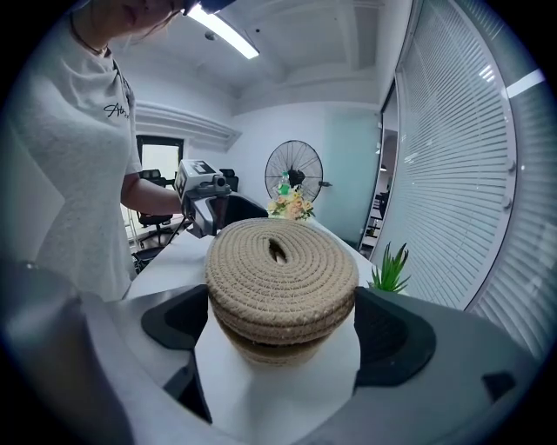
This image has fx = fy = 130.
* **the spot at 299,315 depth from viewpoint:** 0.09 meters
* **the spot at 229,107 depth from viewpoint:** 2.43 meters
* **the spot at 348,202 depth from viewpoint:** 2.04 meters
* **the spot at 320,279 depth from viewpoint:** 0.11 meters
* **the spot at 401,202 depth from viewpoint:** 0.79 meters
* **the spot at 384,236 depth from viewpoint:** 1.04 meters
